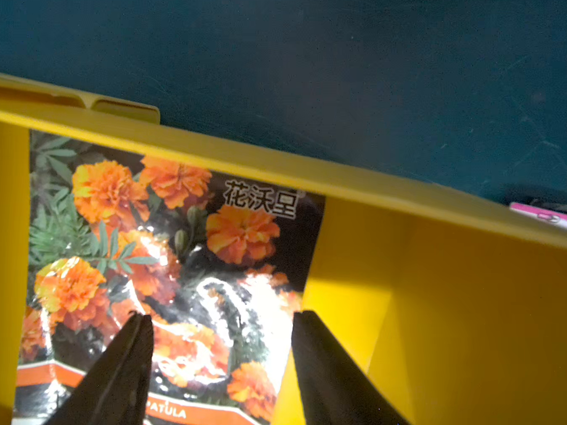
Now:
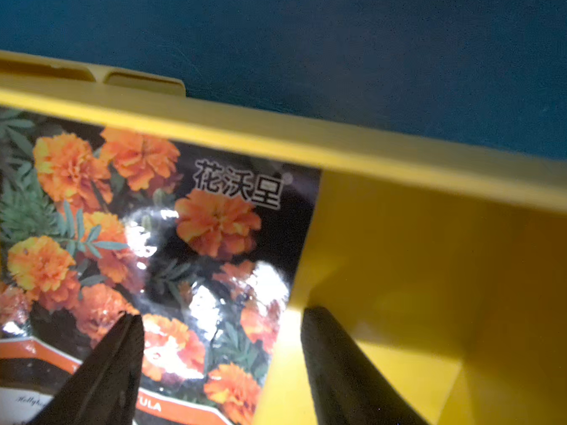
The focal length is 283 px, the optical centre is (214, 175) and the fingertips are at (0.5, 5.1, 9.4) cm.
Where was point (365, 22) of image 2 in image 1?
[310, 70]
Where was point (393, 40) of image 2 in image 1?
[332, 86]
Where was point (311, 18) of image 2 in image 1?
[268, 63]
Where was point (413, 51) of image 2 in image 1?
[347, 96]
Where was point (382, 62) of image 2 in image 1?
[324, 103]
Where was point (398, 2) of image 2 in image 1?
[336, 56]
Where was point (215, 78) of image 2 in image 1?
[187, 106]
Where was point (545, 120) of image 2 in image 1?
[442, 154]
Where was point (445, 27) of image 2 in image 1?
[371, 79]
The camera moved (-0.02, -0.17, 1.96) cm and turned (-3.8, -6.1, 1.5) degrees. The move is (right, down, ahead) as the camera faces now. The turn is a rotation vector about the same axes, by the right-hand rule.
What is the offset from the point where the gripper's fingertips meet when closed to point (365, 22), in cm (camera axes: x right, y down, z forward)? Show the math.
Same point in image 1: (310, 70)
Lens distortion: small
With the camera's turn undone = (310, 70) rotated by (3.8, 6.1, -1.5) degrees = (345, 40)
Shift in x = 345 − 365 = -20 px
Pixels from centre = 345 − 214 = 131 px
Depth = (focal length × move right − pixels from centre × move ahead) ÷ shift = (283 × (-0.02) − 131 × 1.96) ÷ (-20) = (-5.66 − 256.76) ÷ (-20) = -262.42 ÷ (-20) = 13.1 cm
Right of the camera ≈ 6.9 cm
Down from the camera ≈ -6.5 cm
From the fingertips = (right, down, depth) − fingertips = (6.9, -6.5, 13.1) − (0.5, 5.1, 9.4) = (6.4, -11.6, 3.7) cm
Is that point where the fingertips would close? no
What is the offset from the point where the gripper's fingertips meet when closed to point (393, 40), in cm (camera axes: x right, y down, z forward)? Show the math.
Same point in image 1: (332, 86)
Lens distortion: small
With the camera's turn undone = (332, 86) rotated by (3.8, 6.1, -1.5) degrees = (370, 56)
Shift in x = 370 − 393 = -23 px
Pixels from centre = 370 − 214 = 156 px
Depth = (focal length × move right − pixels from centre × move ahead) ÷ shift = (283 × (-0.02) − 156 × 1.96) ÷ (-23) = (-5.66 − 305.76) ÷ (-23) = -311.42 ÷ (-23) = 13.5 cm
Right of the camera ≈ 8.5 cm
Down from the camera ≈ -6.0 cm
From the fingertips = (right, down, depth) − fingertips = (8.5, -6.0, 13.5) − (0.5, 5.1, 9.4) = (8.0, -11.1, 4.1) cm
Is that point where the fingertips would close? no
